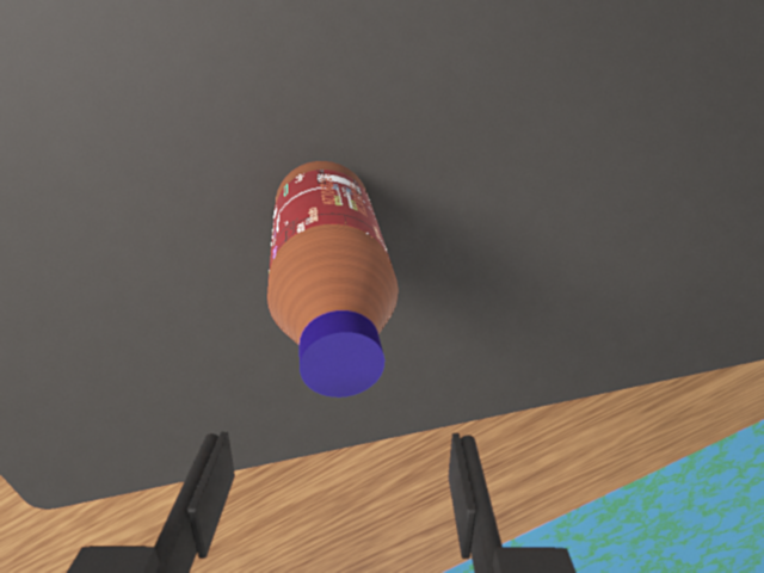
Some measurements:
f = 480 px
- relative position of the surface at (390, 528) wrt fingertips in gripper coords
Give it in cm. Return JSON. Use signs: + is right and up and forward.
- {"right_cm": 2.2, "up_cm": -32.4, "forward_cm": 23.2}
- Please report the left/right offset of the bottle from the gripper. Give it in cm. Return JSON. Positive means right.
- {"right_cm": -0.7}
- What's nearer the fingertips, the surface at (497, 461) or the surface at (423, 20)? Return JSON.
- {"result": "surface at (423, 20)"}
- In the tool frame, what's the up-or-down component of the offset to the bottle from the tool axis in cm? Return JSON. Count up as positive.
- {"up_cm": 2.7}
